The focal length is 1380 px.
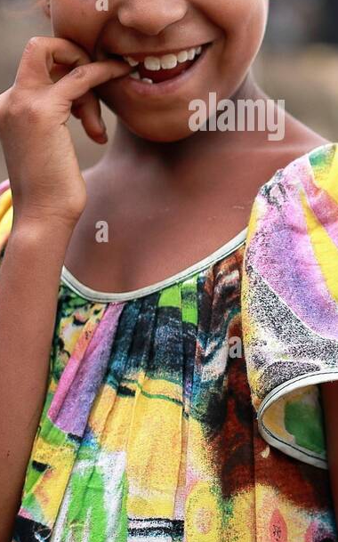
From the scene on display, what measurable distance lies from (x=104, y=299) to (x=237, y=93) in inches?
11.4

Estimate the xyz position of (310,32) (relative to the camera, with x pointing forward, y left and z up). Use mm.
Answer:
(8153, -846, 1422)

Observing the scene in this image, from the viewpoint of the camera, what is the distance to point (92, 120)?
1572mm

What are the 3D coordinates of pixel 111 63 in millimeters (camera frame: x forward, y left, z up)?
(1525, 64, 229)

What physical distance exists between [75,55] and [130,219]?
7.8 inches

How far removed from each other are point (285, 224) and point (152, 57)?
242 millimetres

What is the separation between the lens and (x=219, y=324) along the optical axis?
1.45 m

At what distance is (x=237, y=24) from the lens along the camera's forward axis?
1490 millimetres

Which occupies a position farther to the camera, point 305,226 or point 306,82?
point 306,82

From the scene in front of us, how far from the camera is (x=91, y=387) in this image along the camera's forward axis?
4.88 feet

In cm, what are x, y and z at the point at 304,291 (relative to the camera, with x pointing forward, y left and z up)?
(139, -14, -2)

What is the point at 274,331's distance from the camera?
1.38 m

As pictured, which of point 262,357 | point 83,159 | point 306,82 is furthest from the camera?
point 306,82

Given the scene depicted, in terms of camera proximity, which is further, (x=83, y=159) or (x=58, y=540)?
(x=83, y=159)

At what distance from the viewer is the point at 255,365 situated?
54.2 inches

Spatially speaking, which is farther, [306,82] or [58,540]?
[306,82]

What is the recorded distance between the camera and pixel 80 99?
1.55 metres

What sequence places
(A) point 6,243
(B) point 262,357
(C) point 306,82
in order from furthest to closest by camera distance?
1. (C) point 306,82
2. (A) point 6,243
3. (B) point 262,357

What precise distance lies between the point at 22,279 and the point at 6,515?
25 cm

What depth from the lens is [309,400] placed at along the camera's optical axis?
140cm

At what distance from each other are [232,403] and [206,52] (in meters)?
0.38

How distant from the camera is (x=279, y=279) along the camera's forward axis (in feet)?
4.60

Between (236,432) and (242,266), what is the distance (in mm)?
171
